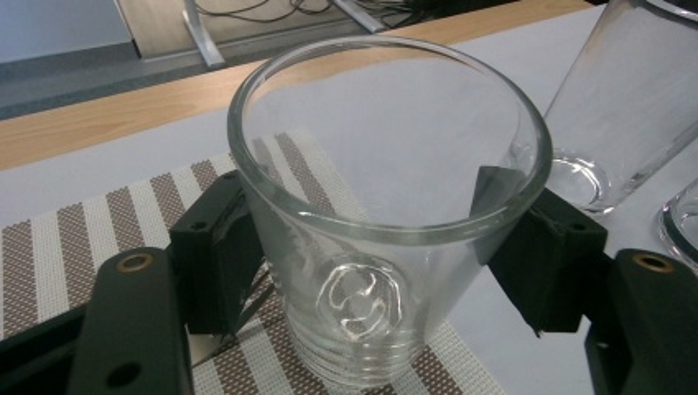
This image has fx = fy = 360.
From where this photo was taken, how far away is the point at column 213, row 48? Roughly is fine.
1460 millimeters
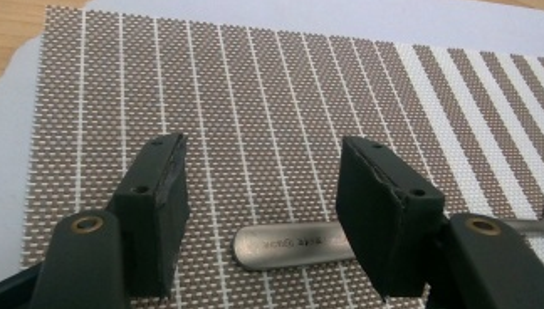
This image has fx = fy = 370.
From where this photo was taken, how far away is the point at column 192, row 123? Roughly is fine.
122 millimeters
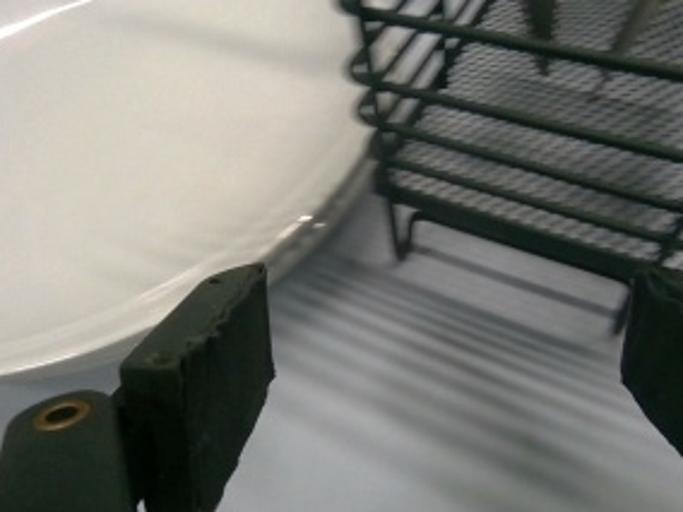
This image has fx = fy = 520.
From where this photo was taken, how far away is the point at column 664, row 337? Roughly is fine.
76 millimeters
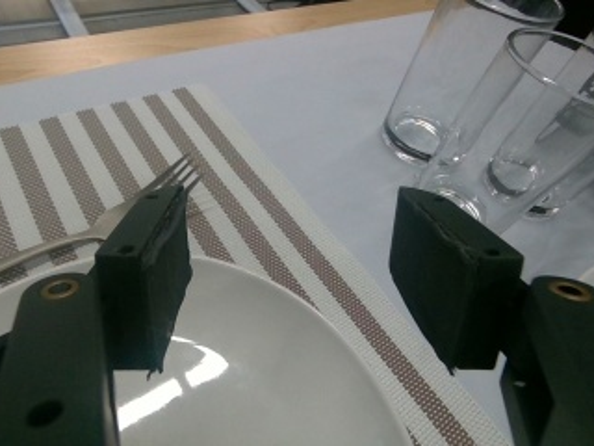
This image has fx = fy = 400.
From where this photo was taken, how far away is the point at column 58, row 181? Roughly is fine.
213 millimeters
